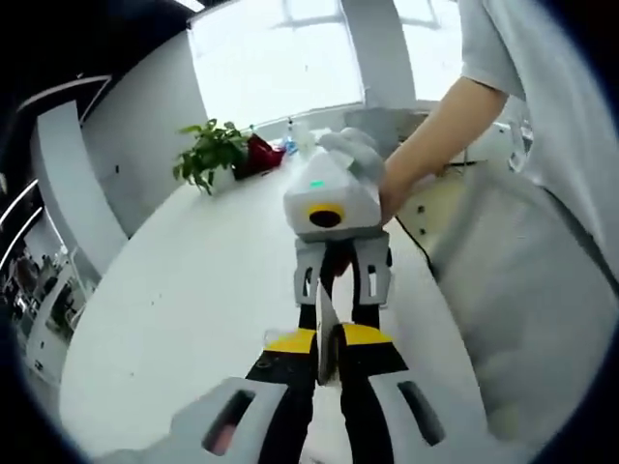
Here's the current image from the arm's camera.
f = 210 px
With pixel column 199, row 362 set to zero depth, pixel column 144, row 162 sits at 1713 mm.
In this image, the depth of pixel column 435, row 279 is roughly 304 mm.
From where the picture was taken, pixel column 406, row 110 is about 1888 mm away.
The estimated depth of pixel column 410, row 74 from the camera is 1666 mm.
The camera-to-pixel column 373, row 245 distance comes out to 174 mm.
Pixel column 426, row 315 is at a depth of 254 mm.
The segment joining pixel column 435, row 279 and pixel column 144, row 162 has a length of 3194 mm.
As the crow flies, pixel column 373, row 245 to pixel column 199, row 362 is 330 mm.
